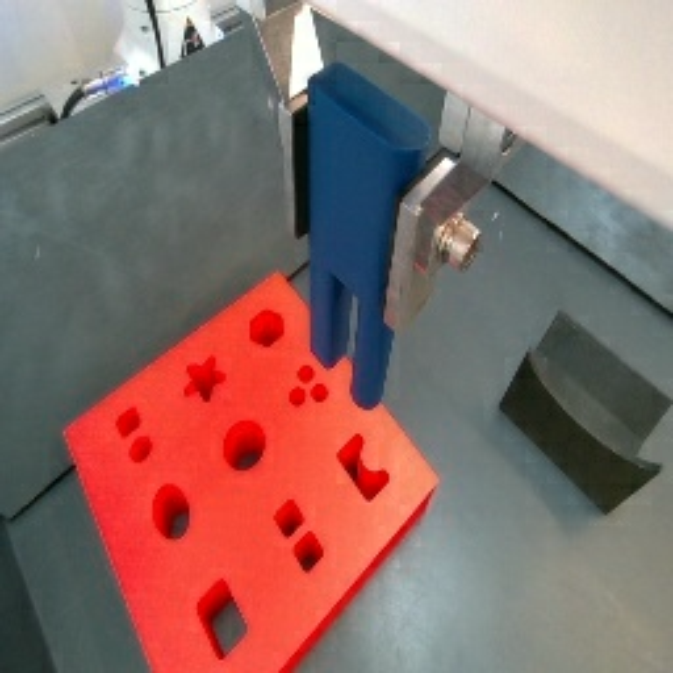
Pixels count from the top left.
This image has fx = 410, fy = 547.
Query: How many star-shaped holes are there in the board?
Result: There is one star-shaped hole.
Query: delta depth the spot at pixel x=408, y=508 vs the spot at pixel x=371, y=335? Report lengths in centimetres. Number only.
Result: 17.9
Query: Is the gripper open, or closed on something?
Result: Closed on a blue object.
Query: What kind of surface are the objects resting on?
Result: They are resting on a smooth, plain grey surface.
